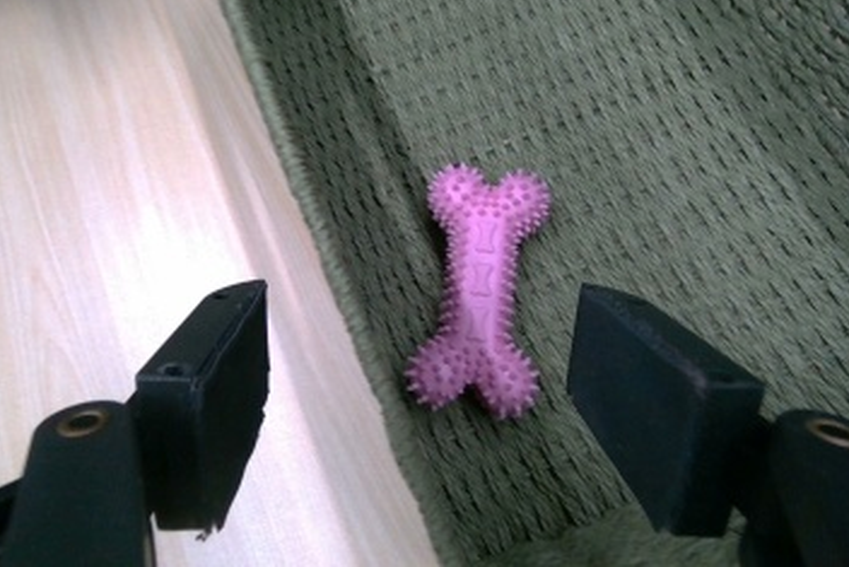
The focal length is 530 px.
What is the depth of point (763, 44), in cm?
28.1
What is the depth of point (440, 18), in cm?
30.9
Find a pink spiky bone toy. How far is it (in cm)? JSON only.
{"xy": [483, 288], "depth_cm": 23.5}
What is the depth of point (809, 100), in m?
0.271
